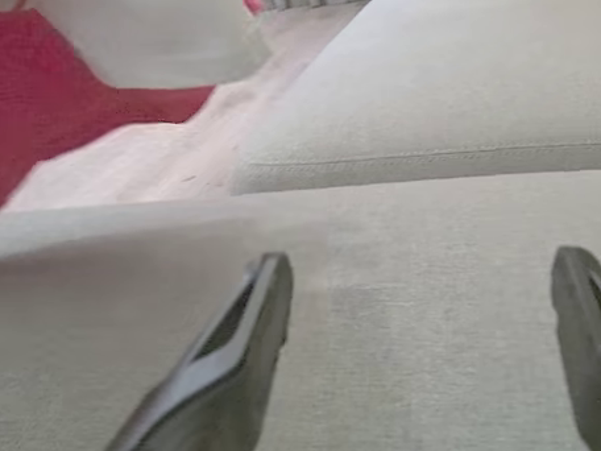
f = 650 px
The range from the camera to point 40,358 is 33.8 cm.
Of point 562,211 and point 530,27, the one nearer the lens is point 562,211.
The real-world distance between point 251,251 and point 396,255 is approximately 9.0 cm.
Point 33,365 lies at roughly 33.3 cm from the camera.
